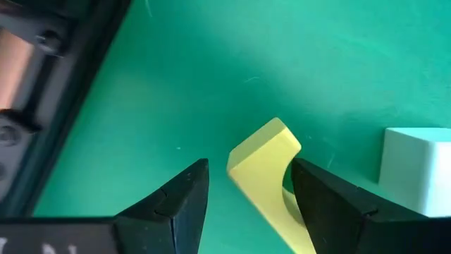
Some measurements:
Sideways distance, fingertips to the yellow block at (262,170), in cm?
0.3 cm to the right.
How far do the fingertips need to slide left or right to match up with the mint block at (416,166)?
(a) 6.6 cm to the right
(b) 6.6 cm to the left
a
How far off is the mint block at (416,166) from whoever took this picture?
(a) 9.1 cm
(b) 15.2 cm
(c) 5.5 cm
a
